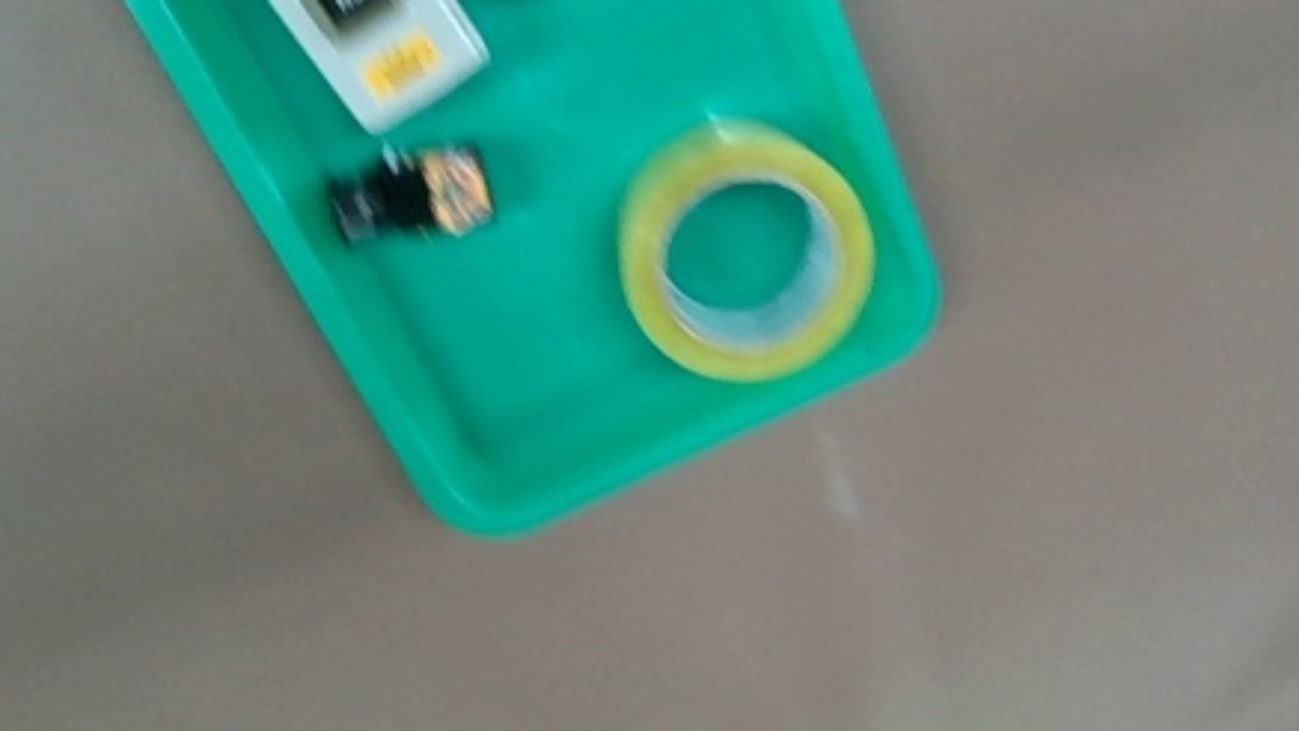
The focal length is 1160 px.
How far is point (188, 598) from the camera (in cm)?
56.1
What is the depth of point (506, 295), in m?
0.538
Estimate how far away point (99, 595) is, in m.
0.552
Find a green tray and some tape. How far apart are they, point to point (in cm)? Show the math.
Green tray: at (494, 352), depth ≈ 54.6 cm
Tape: at (726, 343), depth ≈ 52.5 cm
Gap in the image plane ≈ 11.0 cm
Depth gap = 54.6 - 52.5 = 2.1 cm
Distance = √(gap in the image plane² + depth gap²) = √(11.0² + 2.1²) = 11.2 cm
